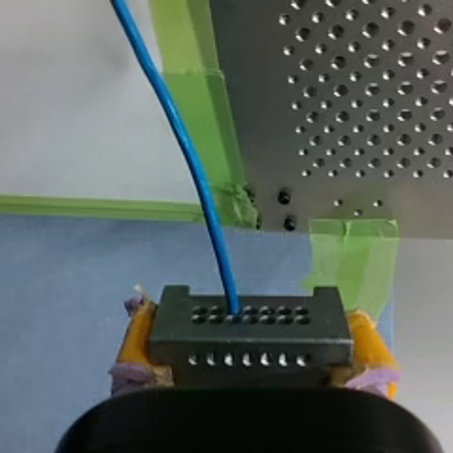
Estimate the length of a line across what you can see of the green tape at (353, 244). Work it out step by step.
True size ≈ 7.0 cm
Edge pixels: (312, 263), (393, 270)
Apparent size = sqrt((393 - 312)^2 + (270 - 263)^2) = 81 px
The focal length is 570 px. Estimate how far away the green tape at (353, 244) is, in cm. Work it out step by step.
Distance = focal length * true size / apparent size = 570 * 7.0 / 81 = 49.3 cm
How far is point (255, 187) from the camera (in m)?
0.452
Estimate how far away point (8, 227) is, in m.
0.630
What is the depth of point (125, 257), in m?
0.636
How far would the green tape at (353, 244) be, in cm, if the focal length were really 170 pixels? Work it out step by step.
Distance = focal length * true size / apparent size = 170 * 7.0 / 81 = 14.7 cm
